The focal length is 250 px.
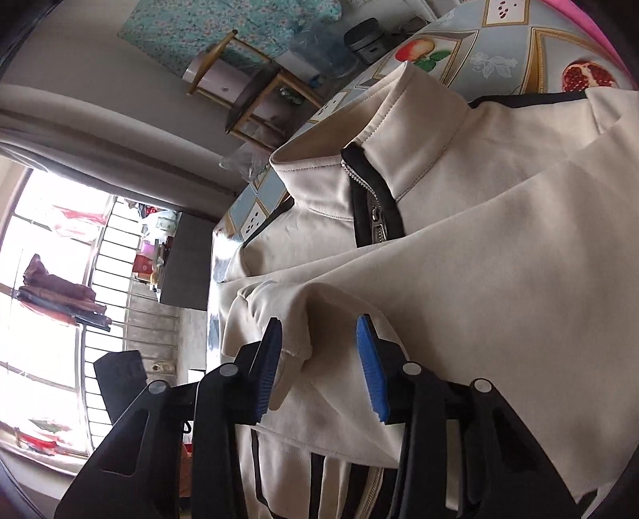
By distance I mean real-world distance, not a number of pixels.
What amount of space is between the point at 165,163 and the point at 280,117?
831 mm

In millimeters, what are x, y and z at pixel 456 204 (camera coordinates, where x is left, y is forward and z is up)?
(-92, 139, 39)

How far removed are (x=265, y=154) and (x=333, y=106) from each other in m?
1.106

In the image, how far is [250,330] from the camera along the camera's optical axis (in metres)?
0.211

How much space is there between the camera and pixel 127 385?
0.565 feet

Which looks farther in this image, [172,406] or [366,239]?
[366,239]

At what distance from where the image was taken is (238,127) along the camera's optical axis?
971 mm

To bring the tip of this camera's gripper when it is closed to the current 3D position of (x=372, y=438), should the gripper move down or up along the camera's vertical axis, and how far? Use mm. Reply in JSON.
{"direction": "down", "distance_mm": 77}

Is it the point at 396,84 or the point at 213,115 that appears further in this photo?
the point at 213,115

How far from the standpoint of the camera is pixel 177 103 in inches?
44.32

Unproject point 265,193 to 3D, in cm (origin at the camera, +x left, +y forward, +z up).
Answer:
(7.8, 35.7, 10.6)

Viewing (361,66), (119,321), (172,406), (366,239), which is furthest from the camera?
(119,321)

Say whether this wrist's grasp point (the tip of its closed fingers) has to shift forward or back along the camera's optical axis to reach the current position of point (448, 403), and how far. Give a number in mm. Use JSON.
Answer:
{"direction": "back", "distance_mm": 67}

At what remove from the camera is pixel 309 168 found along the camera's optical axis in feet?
0.653

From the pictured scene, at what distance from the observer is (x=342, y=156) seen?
0.587 feet

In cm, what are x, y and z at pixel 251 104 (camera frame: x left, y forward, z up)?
(28.9, 89.9, 70.7)

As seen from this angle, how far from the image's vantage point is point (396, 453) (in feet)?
0.364

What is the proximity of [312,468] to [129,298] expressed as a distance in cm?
252.4

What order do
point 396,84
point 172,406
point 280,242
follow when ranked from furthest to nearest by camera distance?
point 280,242
point 396,84
point 172,406

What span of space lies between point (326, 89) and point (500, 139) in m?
1.481

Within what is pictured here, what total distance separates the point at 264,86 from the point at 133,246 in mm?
2102

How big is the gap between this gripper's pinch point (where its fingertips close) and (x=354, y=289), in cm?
5.2

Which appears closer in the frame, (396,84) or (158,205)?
(396,84)

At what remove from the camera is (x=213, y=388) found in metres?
0.066

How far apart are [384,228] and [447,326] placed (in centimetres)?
8.7

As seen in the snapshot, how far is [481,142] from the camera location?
12.9cm

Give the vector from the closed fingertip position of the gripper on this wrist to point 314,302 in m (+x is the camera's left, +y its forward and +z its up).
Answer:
(0.002, 0.024, 0.012)
